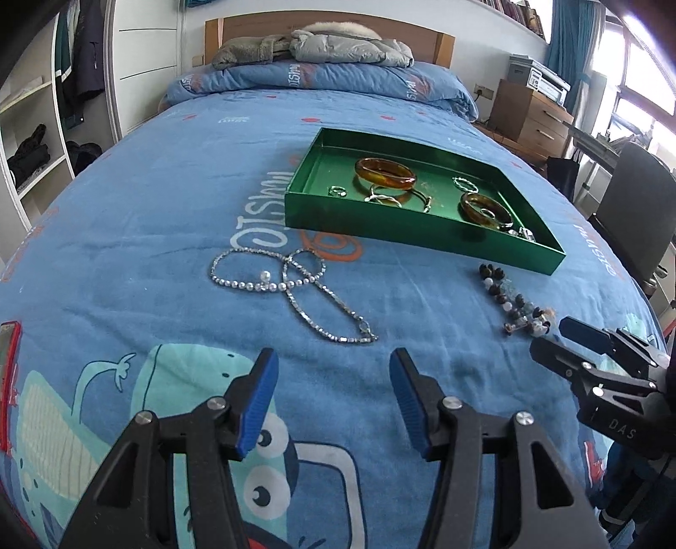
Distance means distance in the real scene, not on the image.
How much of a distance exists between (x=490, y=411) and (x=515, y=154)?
1.810 metres

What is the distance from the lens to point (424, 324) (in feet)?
0.552

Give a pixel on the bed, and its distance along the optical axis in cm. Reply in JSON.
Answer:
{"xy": [126, 210], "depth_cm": 23.0}

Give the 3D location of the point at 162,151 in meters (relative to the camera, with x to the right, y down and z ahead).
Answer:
(-0.322, -0.248, 0.357)

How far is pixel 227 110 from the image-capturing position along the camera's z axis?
0.552 meters

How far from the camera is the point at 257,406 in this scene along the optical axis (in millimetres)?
83

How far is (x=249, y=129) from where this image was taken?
0.418 m

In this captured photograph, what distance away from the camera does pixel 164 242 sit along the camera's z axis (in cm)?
19.7

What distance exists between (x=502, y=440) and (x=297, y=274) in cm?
16.0

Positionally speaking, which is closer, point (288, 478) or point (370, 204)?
point (288, 478)

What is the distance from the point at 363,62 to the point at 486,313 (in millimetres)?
1236

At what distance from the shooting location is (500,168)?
46.6 centimetres

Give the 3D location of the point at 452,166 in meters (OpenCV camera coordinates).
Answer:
(0.187, -0.187, 0.350)

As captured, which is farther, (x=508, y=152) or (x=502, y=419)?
(x=508, y=152)

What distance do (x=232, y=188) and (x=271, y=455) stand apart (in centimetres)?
25.7

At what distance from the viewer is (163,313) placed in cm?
15.3

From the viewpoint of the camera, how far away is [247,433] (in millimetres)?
69

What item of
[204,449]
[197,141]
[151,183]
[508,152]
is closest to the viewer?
[204,449]
